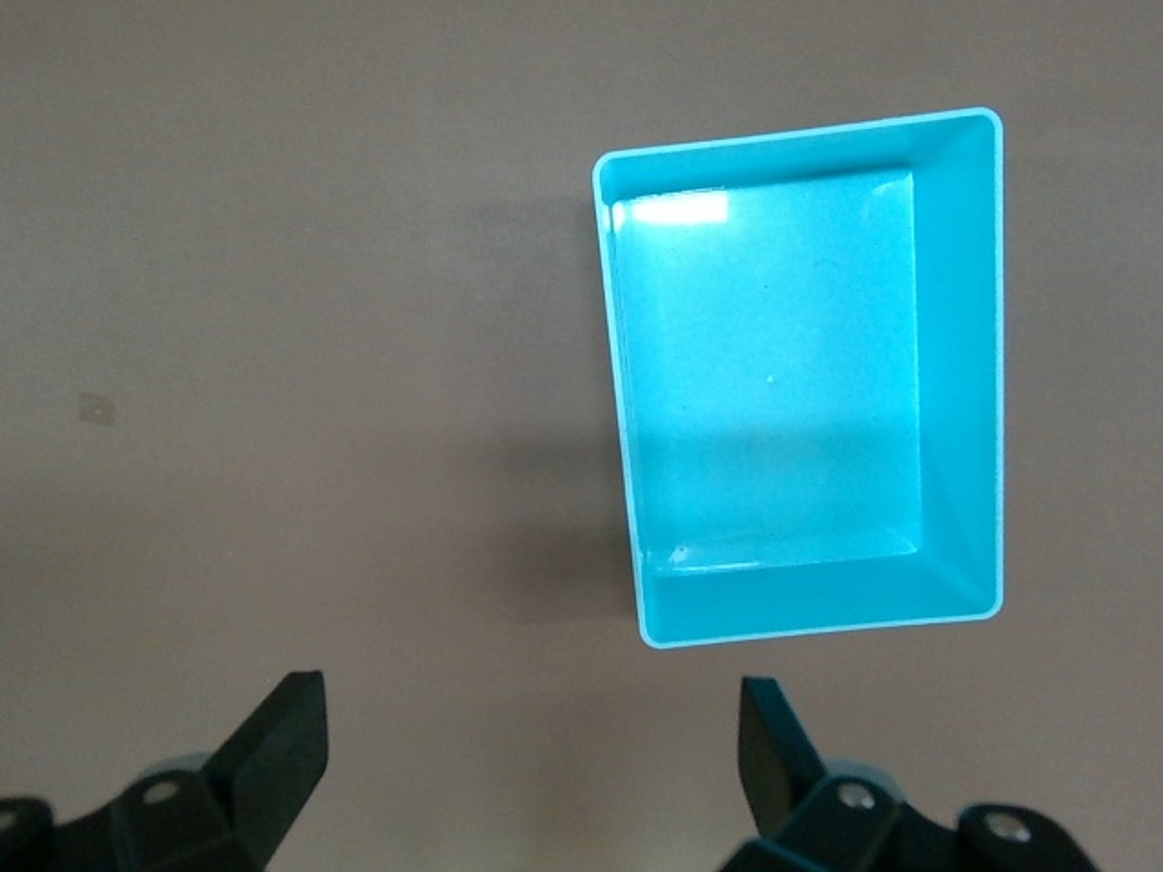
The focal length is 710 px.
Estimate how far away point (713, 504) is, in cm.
55.2
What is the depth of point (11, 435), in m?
0.560
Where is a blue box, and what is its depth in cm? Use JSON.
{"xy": [805, 277], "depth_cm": 52.1}
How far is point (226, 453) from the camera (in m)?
0.558
